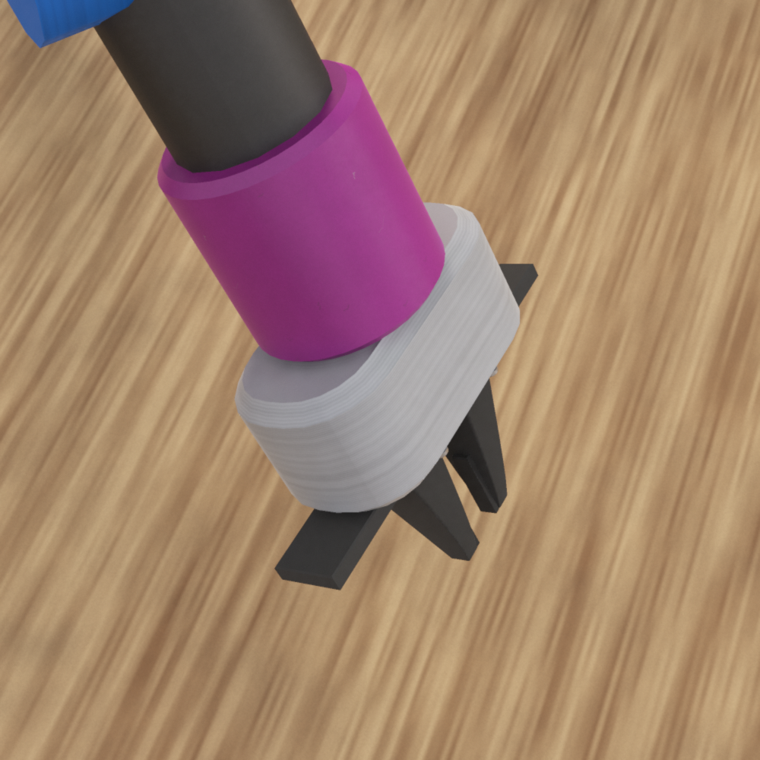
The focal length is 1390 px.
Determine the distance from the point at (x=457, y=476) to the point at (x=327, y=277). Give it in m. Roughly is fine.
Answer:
0.21 m
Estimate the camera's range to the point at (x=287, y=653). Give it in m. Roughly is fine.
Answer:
0.52 m
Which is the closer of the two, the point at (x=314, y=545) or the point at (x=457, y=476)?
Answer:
the point at (x=314, y=545)
